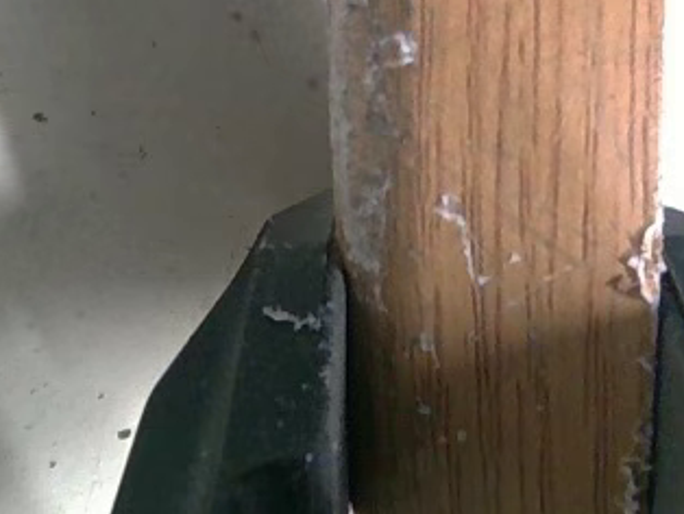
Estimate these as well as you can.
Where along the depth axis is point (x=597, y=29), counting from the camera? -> 6.2 cm.
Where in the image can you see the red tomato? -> The camera can't see the red tomato from here.
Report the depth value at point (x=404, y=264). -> 6.7 cm.
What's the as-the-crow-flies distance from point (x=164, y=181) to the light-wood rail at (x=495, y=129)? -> 6.5 cm.
